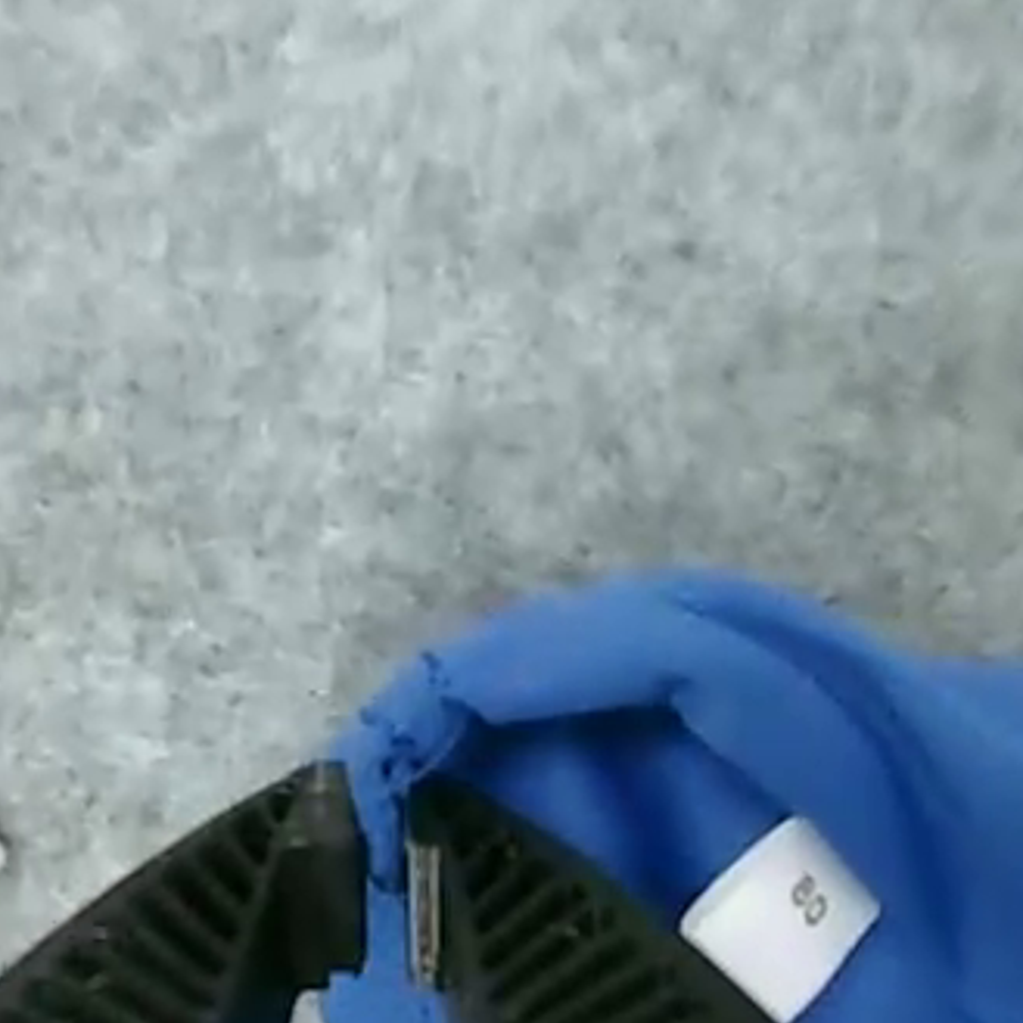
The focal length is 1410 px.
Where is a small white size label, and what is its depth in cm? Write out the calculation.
Position in the image: (788, 915)
Edges: (733, 865), (839, 971)
Apparent size = sqrt((839 - 733)^2 + (971 - 865)^2) = 150 px
Physical size ≈ 1.4 cm
Distance = focal length * physical size / apparent size = 1410 * 1.4 / 150 = 13.2 cm
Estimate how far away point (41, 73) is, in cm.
12.8
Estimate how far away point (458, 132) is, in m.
0.128
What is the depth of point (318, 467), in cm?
13.3
